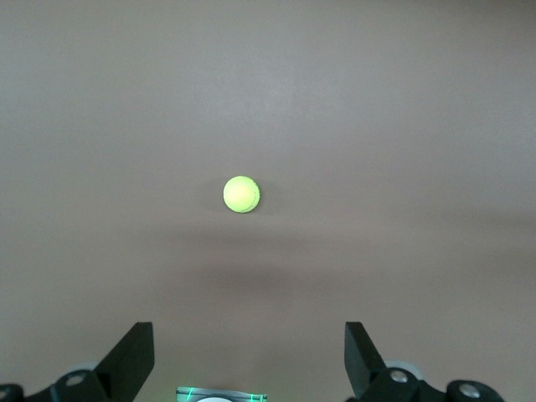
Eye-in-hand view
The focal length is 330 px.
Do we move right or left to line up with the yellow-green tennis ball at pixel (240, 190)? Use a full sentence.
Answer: To bring the tool in line with the yellow-green tennis ball at pixel (240, 190), nudge it left.
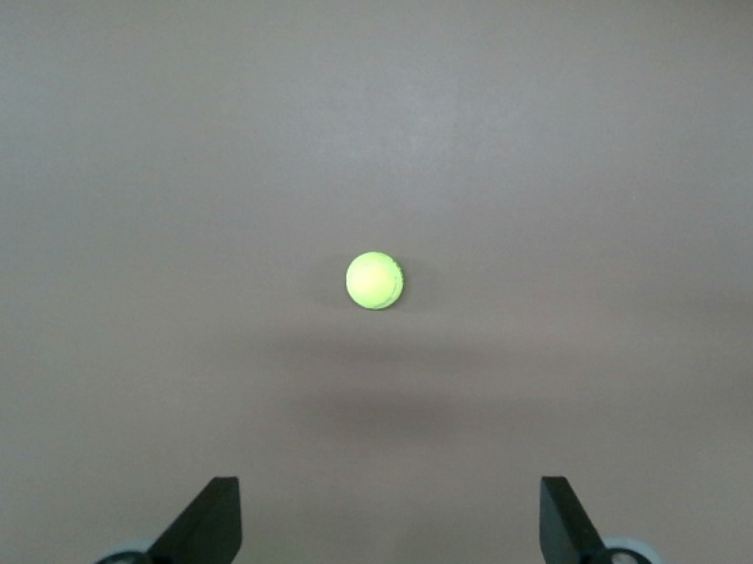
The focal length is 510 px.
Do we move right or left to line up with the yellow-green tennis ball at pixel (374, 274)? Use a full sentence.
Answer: To bring the tool in line with the yellow-green tennis ball at pixel (374, 274), nudge it left.
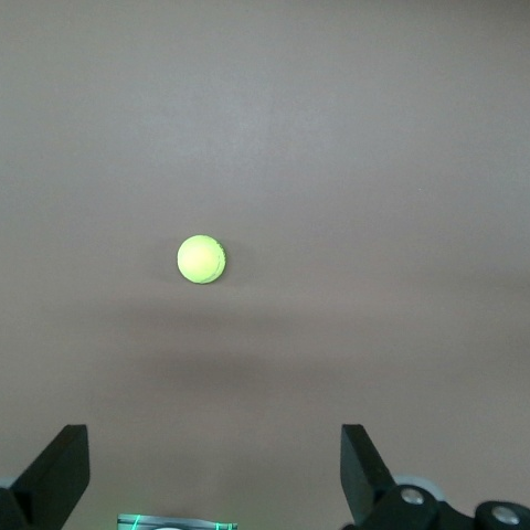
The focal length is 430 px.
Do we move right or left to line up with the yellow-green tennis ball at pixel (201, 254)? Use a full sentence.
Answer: To bring the tool in line with the yellow-green tennis ball at pixel (201, 254), nudge it left.
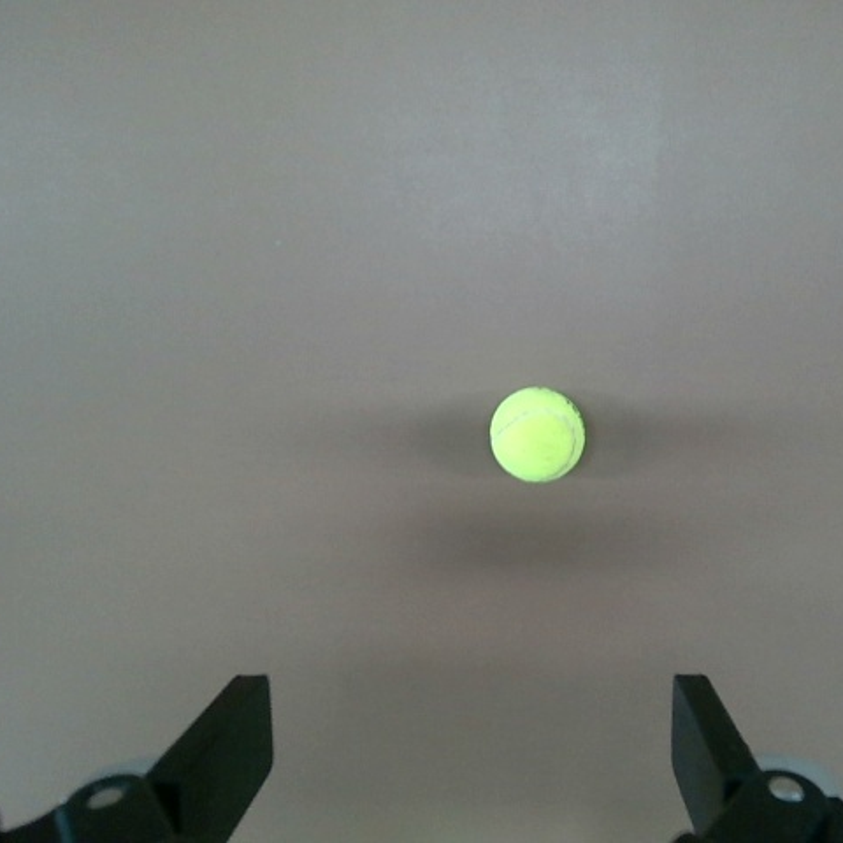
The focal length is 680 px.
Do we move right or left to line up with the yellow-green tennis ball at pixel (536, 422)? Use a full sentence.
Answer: To bring the tool in line with the yellow-green tennis ball at pixel (536, 422), nudge it right.
